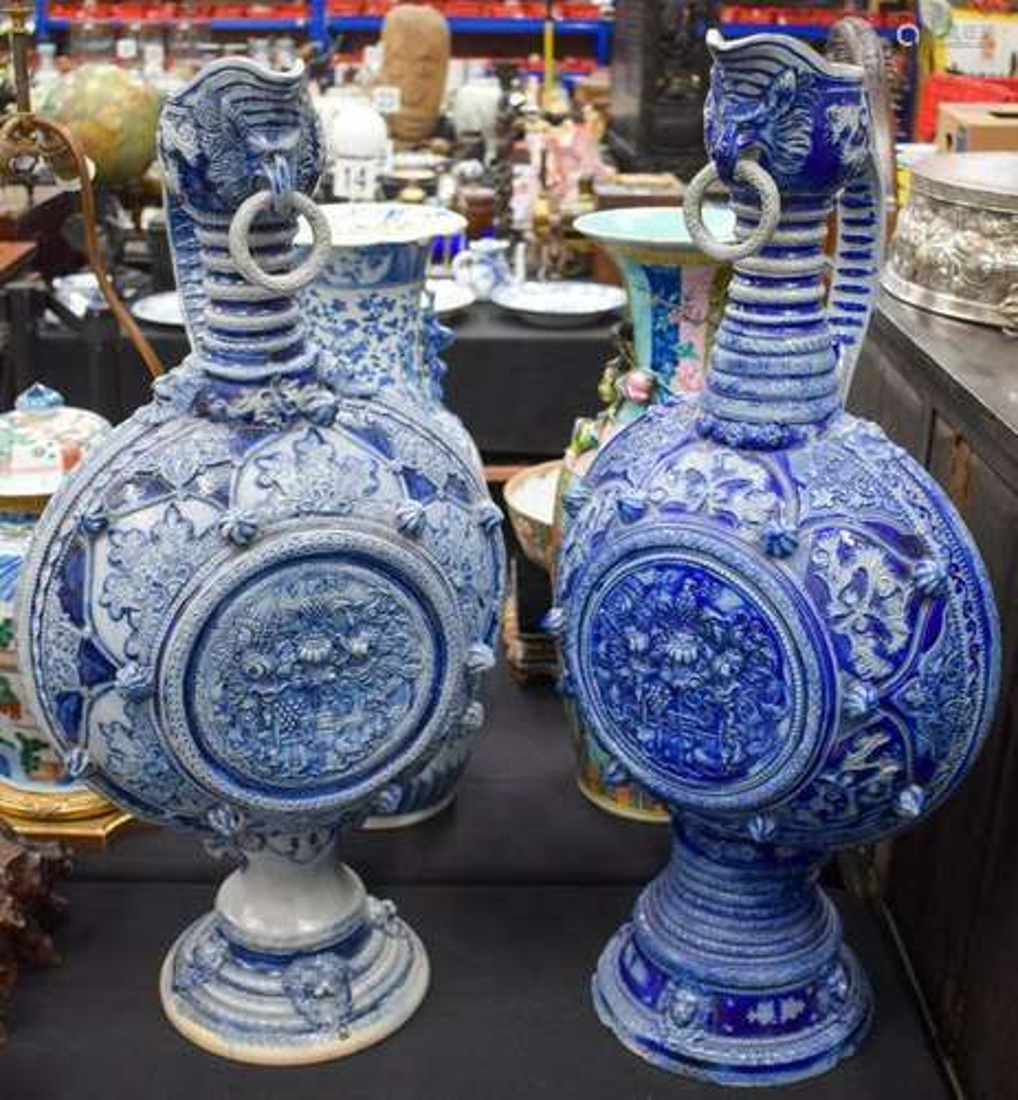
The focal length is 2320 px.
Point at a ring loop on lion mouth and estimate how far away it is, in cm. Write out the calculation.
Pixel: (757, 232)
Edge pixels: (695, 243), (772, 179)
Apparent size = √((772 − 695)² + (243 − 179)²) = 100 px
Real size ≈ 6.8 cm
Depth = focal length × real size ÷ apparent size = 2320 × 6.8 ÷ 100 = 157.8 cm
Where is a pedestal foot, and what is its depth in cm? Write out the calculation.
Pixel: (735, 969)
Edge pixels: (621, 929), (869, 1019)
Apparent size = √((869 − 621)² + (1019 − 929)²) = 264 px
Real size ≈ 20.3 cm
Depth = focal length × real size ÷ apparent size = 2320 × 20.3 ÷ 264 = 178.4 cm
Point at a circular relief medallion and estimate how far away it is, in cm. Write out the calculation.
Pixel: (311, 669)
Edge pixels: (176, 753), (447, 588)
Apparent size = √((447 − 176)² + (753 − 588)²) = 317 px
Real size ≈ 22.4 cm
Depth = focal length × real size ÷ apparent size = 2320 × 22.4 ÷ 317 = 163.9 cm
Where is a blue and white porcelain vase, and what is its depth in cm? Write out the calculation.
Pixel: (768, 606)
Edge pixels: (750, 1081), (794, 42)
Apparent size = √((794 − 750)² + (1081 − 42)²) = 1040 px
Real size ≈ 73.7 cm
Depth = focal length × real size ÷ apparent size = 2320 × 73.7 ÷ 1040 = 164.4 cm
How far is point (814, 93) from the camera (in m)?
1.571
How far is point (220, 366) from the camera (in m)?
1.653
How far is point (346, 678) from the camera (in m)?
1.650
